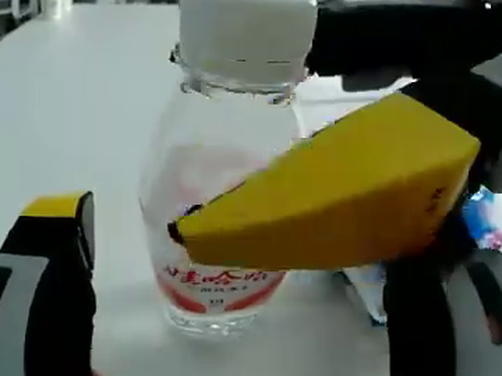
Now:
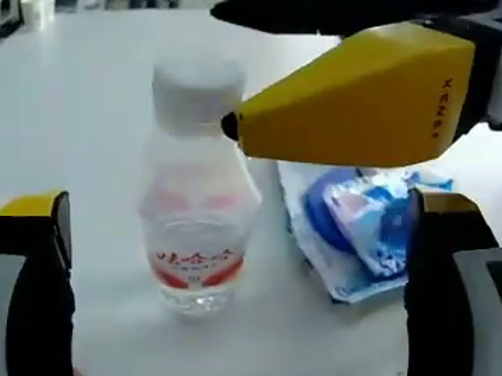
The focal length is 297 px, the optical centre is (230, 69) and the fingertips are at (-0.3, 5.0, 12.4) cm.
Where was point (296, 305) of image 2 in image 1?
[329, 327]
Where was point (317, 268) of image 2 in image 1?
[354, 283]
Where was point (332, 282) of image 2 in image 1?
[372, 300]
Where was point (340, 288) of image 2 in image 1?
[381, 309]
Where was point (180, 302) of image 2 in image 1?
[191, 326]
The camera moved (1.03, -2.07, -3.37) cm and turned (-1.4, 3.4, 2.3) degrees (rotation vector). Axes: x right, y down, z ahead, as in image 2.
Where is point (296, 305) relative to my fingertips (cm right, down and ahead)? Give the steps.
Match in image 1: (329, 327)
Lens distortion: too large to triangulate
Depth by eye ≈ 16.2 cm
Right of the camera ≈ 4.8 cm
Down from the camera ≈ 17.4 cm
Offset = (right, down, depth) - fingertips = (4.8, 17.4, 16.2) - (-0.3, 5.0, 12.4) = (5.1, 12.4, 3.8) cm
Between the fingers? no
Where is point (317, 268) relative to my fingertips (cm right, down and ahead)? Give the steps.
Match in image 1: (354, 283)
Lens distortion: too large to triangulate
Depth by eye ≈ 17.9 cm
Right of the camera ≈ 6.5 cm
Down from the camera ≈ 14.9 cm
Offset = (right, down, depth) - fingertips = (6.5, 14.9, 17.9) - (-0.3, 5.0, 12.4) = (6.8, 9.9, 5.5) cm
Between the fingers? no
